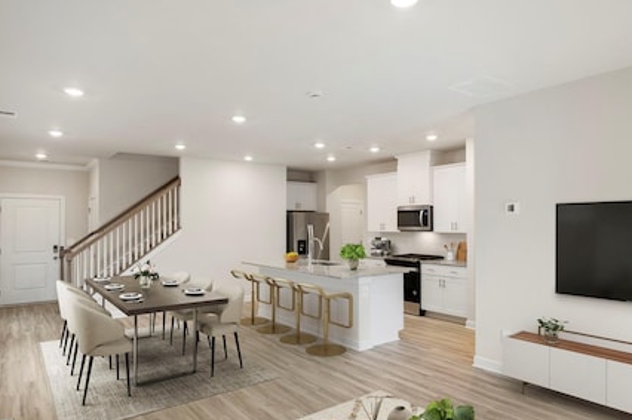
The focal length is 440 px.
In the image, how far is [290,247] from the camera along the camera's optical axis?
9.59 metres

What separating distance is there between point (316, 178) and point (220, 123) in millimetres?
5403

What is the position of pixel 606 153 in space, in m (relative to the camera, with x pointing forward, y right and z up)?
(3.44, 2.37, 0.46)

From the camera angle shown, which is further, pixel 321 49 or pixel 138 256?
pixel 138 256

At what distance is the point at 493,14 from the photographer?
2488 millimetres

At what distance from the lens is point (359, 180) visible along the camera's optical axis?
950 cm

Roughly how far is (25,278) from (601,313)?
9425mm

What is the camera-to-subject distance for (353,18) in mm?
2607

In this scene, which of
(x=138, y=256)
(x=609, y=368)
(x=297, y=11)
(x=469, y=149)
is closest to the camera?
(x=297, y=11)

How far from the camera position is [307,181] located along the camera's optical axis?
10675 mm

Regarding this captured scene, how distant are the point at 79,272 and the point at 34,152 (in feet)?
6.92

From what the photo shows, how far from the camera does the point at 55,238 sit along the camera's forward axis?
30.1 ft

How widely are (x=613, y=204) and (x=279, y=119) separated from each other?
11.4ft

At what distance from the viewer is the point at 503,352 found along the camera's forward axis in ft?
12.8

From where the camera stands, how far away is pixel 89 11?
2653 mm

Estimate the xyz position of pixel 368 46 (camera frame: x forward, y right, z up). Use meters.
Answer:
(3.02, 0.37, 1.11)

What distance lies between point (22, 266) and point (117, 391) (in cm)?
594

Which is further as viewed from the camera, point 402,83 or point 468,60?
point 402,83

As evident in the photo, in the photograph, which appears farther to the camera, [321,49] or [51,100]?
[51,100]

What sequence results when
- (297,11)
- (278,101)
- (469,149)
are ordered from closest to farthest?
(297,11), (278,101), (469,149)

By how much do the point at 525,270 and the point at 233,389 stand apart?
9.51 feet

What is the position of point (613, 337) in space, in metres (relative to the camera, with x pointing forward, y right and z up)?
(3.39, 2.41, -1.03)

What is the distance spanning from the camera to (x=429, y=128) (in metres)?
5.50
